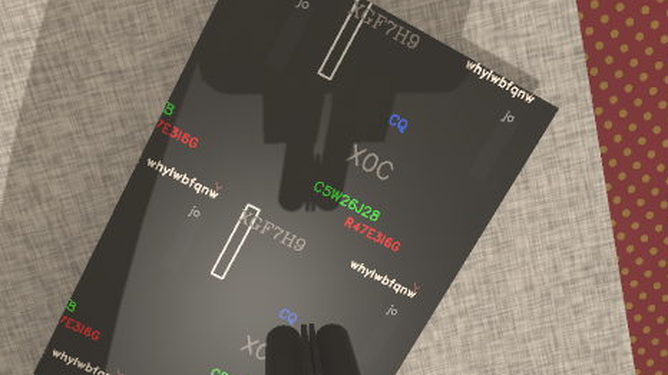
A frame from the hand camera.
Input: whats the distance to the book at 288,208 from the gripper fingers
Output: Approx. 6.5 cm
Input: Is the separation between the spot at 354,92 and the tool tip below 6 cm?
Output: No
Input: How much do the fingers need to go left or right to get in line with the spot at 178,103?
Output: Left 5.2 cm
